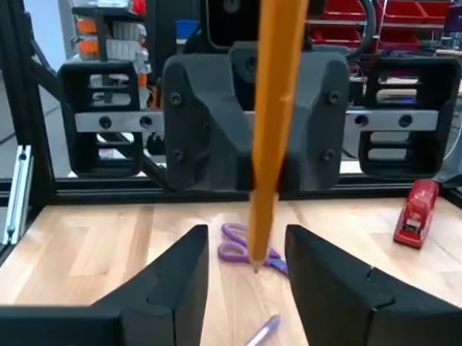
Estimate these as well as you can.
the move, not forward, that aims the claw at the orange pencil? I need it in inches. Use signs: + is left and down.
-0.1, -1.9
What is the depth value of the orange pencil? I need it in inches.
2.8
From the end effector's own viewpoint, up or down to point at the pen near 268,328?
down
